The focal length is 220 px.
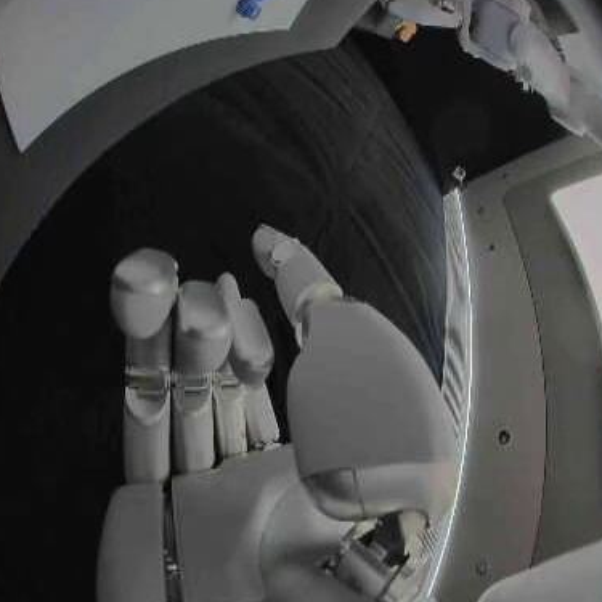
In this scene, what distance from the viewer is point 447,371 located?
1626 mm

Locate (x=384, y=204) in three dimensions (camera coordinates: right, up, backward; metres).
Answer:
(0.540, 0.499, -1.314)

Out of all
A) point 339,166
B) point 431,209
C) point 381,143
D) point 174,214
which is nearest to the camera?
point 174,214

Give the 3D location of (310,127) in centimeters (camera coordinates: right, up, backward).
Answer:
(6.0, 69.8, -97.8)

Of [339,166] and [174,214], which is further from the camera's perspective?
[339,166]

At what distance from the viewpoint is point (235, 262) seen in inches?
25.62

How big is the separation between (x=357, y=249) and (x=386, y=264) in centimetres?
26.8

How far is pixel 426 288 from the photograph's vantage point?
5.165ft

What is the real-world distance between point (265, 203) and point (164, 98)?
58.1 cm

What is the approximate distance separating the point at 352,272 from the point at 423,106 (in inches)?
84.37

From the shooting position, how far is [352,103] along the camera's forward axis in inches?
50.98

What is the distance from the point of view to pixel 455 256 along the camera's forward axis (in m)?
2.022

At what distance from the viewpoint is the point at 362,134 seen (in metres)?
1.285

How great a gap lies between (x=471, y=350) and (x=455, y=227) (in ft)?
3.980

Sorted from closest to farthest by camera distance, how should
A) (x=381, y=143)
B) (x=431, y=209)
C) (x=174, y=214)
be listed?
1. (x=174, y=214)
2. (x=381, y=143)
3. (x=431, y=209)

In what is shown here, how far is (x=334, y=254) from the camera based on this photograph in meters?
0.958

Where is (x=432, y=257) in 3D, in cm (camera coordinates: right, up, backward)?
(117.9, 32.3, -176.0)

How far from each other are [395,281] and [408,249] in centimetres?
32.7

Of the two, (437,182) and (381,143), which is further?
(437,182)

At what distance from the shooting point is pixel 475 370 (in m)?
1.484

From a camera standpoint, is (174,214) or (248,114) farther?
(248,114)

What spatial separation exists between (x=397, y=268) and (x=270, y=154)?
92.6 cm

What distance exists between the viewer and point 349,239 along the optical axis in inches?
40.77
